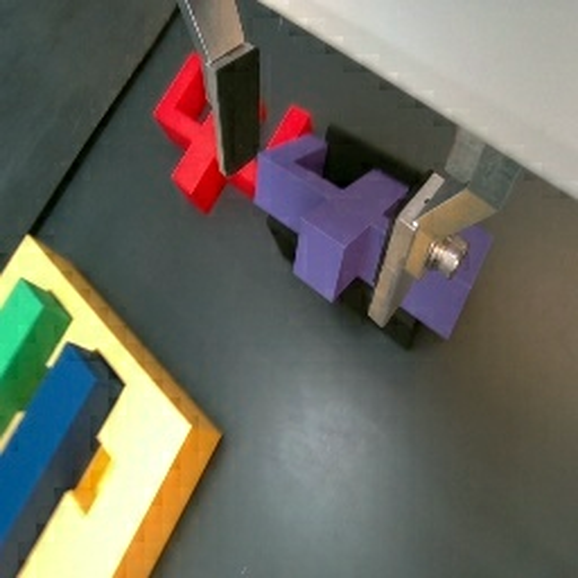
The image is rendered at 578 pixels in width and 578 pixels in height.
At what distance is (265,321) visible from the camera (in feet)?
0.991

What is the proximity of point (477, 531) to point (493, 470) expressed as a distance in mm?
31

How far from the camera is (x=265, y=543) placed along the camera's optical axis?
255 mm

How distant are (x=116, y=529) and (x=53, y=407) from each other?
75 millimetres

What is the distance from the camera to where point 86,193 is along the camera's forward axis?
40.4 centimetres

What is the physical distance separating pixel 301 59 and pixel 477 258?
0.248 m

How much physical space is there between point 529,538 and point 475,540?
0.101 ft

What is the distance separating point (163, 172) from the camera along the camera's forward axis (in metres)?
0.380

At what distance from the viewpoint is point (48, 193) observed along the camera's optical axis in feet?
1.318

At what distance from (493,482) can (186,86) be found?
0.371 meters

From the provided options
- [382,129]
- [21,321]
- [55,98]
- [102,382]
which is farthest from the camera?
[55,98]

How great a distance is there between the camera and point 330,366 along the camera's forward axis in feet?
0.910

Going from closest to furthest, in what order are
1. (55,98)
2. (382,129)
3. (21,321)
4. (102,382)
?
(102,382) < (21,321) < (382,129) < (55,98)

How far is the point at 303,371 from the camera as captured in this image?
0.282 metres

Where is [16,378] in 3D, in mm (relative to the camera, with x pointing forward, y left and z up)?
(267, 202, -50)

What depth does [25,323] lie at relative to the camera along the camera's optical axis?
264mm

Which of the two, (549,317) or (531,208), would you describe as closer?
(549,317)

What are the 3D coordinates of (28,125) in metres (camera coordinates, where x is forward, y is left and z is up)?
(0.388, 0.281, 0.138)

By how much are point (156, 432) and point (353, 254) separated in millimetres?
159

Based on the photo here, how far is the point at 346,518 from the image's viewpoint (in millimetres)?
246

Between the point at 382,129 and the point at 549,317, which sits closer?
the point at 549,317

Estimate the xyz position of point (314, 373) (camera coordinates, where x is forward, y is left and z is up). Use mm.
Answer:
(279, -26, -49)
